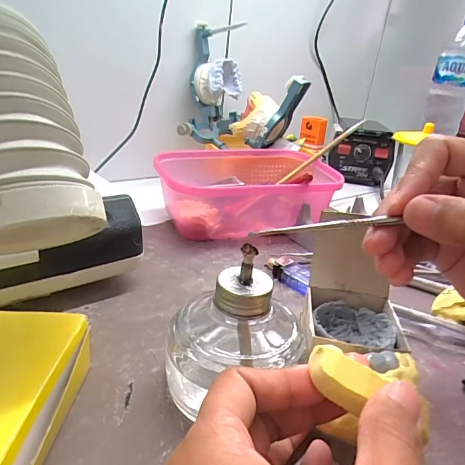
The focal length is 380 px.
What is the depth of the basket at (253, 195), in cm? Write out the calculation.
Edge pixels: (161, 188), (343, 185)
True size ≈ 20.4 cm
Size in the image = √((343 − 161)² + (188 − 185)²) = 182 px
Depth = focal length × true size / size in the image = 380 × 20.4 / 182 = 42.6 cm
